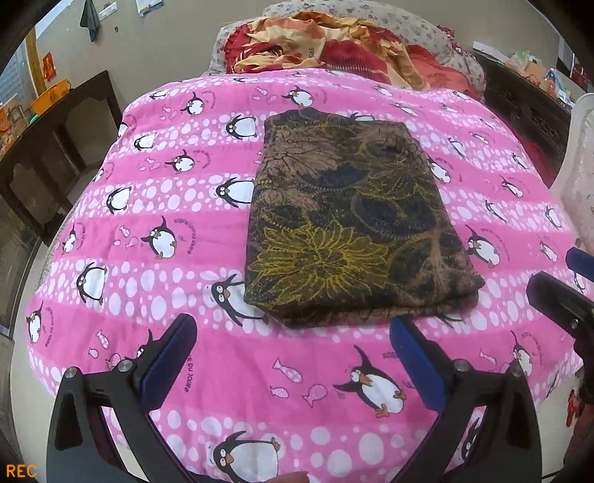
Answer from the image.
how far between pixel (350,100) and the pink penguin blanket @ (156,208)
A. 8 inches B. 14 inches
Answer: B
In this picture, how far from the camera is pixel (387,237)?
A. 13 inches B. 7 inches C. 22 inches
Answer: B
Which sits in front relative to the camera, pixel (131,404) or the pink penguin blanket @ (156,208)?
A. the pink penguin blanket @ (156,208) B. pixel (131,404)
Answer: B
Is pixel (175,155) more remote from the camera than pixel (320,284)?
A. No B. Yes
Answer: B
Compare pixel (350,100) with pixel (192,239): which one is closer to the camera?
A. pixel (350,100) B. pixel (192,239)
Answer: B
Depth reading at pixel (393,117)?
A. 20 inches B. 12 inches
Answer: B
